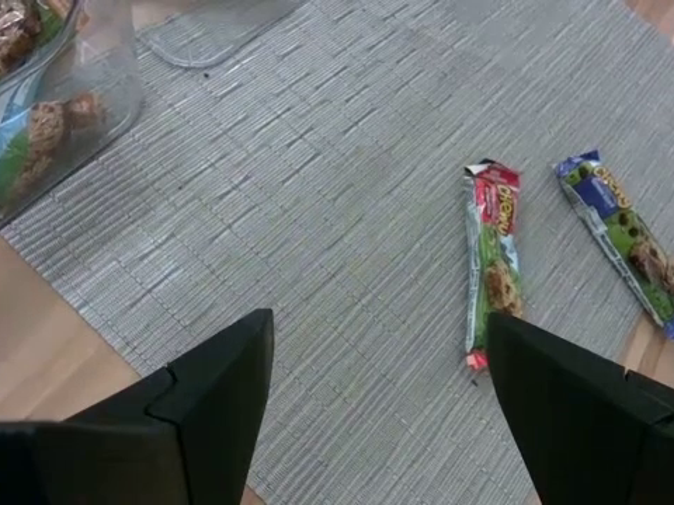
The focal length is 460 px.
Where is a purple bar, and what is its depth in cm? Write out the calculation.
Position in the image: (632, 244)
Opposite edges: (610, 260), (649, 231)
Size in the image = sqrt((649 - 610)**2 + (260 - 231)**2) = 49 px
Real size ~ 3.3 cm
Distance from the camera = focal length * real size / size in the image = 460 * 3.3 / 49 = 31.0 cm
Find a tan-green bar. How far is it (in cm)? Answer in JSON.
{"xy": [494, 267], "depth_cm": 28.5}
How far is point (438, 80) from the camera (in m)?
0.351
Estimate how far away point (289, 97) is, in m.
0.318
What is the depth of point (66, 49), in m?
0.256
